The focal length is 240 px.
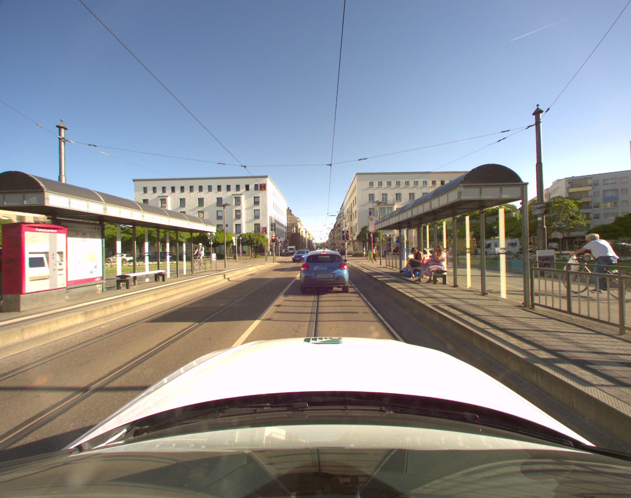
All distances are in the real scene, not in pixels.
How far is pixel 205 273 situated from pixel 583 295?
15.3 metres

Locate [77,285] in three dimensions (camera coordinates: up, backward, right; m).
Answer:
(-1.06, -6.67, -6.86)

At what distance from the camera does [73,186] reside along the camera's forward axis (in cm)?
579

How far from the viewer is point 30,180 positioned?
4919 mm

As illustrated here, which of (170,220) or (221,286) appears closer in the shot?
(170,220)

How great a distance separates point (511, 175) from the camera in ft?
15.9

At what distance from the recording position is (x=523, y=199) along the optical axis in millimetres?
4879

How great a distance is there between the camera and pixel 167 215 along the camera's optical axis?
8.87 meters

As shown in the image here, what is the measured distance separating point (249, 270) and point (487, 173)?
1426 centimetres

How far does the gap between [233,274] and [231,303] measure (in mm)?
6720

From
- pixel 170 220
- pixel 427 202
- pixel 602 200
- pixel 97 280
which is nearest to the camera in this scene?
pixel 427 202

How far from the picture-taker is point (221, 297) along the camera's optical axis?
309 inches

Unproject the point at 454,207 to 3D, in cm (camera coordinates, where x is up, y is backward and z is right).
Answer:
(125, -747, 425)

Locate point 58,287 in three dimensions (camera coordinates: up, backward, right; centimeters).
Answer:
(-98, -586, -648)

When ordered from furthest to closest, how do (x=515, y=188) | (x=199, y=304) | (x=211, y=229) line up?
(x=211, y=229)
(x=199, y=304)
(x=515, y=188)

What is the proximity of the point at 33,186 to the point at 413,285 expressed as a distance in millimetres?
9534

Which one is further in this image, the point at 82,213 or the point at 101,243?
the point at 101,243

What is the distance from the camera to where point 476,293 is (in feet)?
20.7

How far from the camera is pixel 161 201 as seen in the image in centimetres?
5335

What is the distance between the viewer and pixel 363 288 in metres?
8.90

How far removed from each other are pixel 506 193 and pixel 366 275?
23.3ft

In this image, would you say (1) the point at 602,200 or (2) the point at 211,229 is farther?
(1) the point at 602,200

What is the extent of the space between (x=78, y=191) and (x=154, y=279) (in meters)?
6.81
